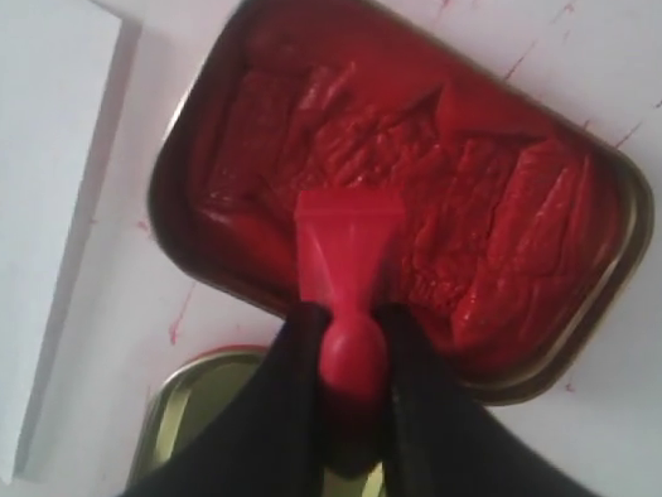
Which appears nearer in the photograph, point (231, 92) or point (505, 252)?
point (231, 92)

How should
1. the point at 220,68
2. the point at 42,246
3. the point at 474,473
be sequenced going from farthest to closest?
the point at 42,246, the point at 220,68, the point at 474,473

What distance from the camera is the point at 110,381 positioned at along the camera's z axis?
19.1 centimetres

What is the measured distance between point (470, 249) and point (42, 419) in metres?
0.14

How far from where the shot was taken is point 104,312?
184 millimetres

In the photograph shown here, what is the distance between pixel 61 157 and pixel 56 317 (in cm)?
4.7

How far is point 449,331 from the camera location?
7.24 inches

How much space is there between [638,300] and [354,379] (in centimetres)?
14.3

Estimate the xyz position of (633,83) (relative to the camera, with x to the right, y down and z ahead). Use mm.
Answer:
(90, -49, 181)

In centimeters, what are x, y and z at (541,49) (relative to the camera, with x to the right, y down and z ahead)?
(6.1, -5.7, 17.6)

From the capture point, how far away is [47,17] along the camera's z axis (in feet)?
0.52

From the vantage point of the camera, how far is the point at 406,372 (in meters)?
0.09

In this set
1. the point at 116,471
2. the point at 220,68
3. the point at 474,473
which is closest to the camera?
the point at 474,473

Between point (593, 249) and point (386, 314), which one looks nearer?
point (386, 314)

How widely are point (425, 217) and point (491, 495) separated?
4.72 inches

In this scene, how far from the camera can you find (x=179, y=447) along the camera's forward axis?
0.20m

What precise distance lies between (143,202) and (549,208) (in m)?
0.12

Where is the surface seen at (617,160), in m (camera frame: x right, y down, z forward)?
(0.078, -0.024, 0.167)

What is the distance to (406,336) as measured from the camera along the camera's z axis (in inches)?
4.04

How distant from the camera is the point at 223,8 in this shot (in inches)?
6.45

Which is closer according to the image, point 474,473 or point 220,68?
point 474,473

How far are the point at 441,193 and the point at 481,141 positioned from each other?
0.02m

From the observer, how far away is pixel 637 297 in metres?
0.20
